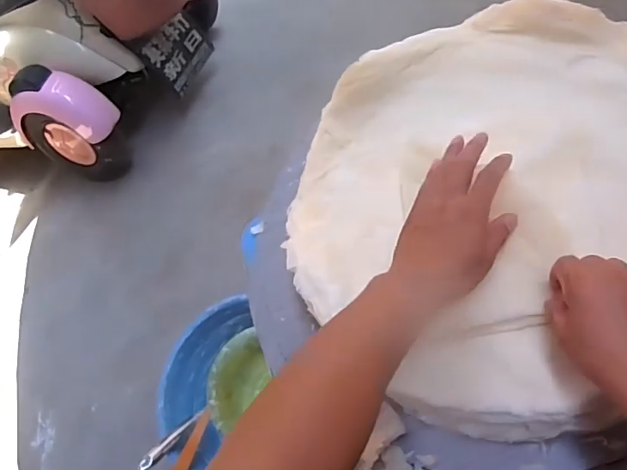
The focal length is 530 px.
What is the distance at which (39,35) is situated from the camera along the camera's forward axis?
1255mm

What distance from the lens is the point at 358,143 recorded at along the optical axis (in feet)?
1.995

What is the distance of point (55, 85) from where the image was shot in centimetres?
125.0

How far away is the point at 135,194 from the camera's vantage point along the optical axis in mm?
1423

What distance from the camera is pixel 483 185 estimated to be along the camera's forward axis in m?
0.464

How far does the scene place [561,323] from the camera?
37.6 centimetres

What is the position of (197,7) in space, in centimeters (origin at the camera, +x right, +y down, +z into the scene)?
(-41.2, -71.6, 157.5)

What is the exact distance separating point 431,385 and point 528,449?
0.113 meters

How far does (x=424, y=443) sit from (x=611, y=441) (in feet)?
0.596

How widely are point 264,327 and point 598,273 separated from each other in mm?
388

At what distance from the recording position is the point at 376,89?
630 millimetres

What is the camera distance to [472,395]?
424 millimetres

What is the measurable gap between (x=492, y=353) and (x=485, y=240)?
0.329 feet

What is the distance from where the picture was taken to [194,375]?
91.5 cm

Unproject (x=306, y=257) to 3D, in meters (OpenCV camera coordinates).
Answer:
(-0.007, 0.023, 0.546)

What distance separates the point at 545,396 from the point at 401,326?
14.0cm

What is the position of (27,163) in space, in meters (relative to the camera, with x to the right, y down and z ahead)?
(-1.174, -0.285, 1.886)
